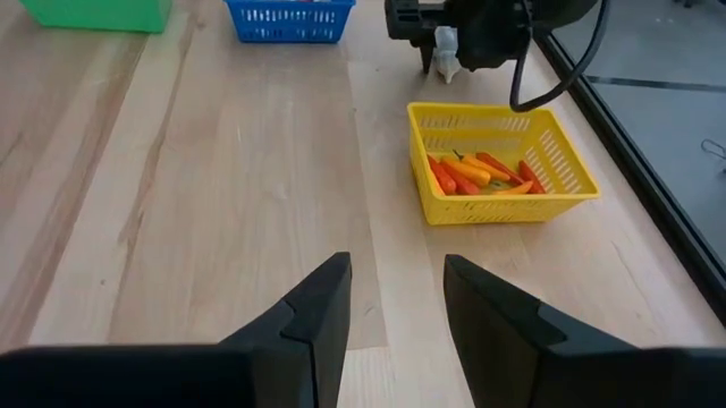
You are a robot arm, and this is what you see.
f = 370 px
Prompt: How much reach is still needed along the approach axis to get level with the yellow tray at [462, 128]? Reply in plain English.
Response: Along where the gripper points, the separation between its tips and the yellow tray at [462, 128] is 273 mm.

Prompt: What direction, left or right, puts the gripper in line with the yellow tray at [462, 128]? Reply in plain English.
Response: In this image, the yellow tray at [462, 128] sits on the gripper's right.

